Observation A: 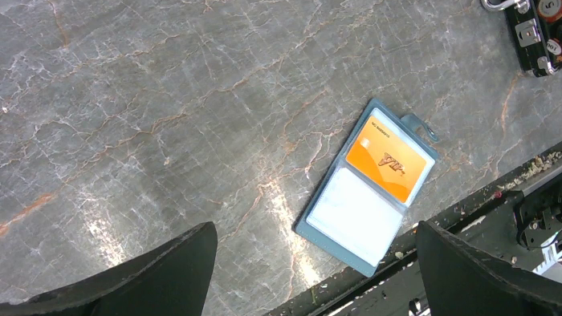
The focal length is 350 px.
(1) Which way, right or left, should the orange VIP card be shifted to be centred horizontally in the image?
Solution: left
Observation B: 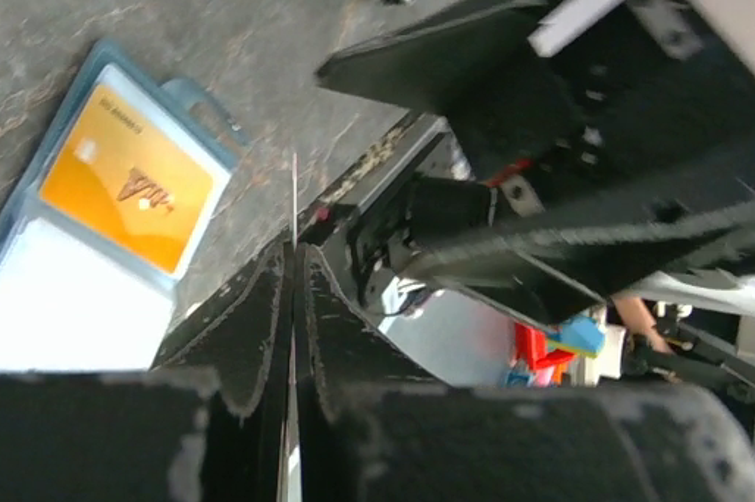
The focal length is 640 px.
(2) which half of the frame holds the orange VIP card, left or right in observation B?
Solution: left
